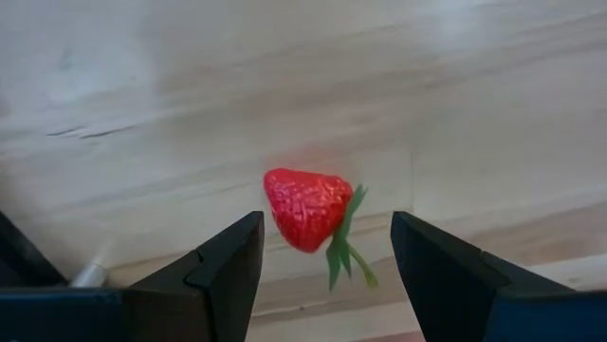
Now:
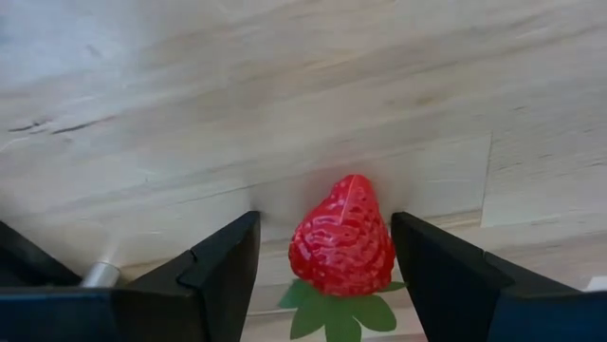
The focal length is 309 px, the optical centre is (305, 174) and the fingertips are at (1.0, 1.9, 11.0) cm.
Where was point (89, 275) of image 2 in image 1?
[78, 277]
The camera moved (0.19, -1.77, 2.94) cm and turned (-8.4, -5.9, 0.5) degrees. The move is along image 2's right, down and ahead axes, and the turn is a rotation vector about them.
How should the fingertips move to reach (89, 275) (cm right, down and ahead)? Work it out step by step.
In image 1: (78, 277)
Lens distortion: small
Without the rotation = (78, 277) rotated by (8.4, 5.9, -0.5) degrees = (131, 225)
Parallax in y = 225 - 275 = -50 px
Pixels from centre = 225 - 174 = 51 px
Depth = (focal length · move down - pixels from centre · move ahead) / parallax = (309 · (-1.77) - 51 · 2.94) / (-50) = (-546.93 - 149.94) / (-50) = -696.87 / (-50) = 13.9 cm
Right of the camera ≈ -9.9 cm
Down from the camera ≈ 4.6 cm
From the fingertips = (right, down, depth) - fingertips = (-9.9, 4.6, 13.9) - (1.0, 1.9, 11.0) = (-10.9, 2.7, 2.9) cm
Would closing now pinch that exact spot? no
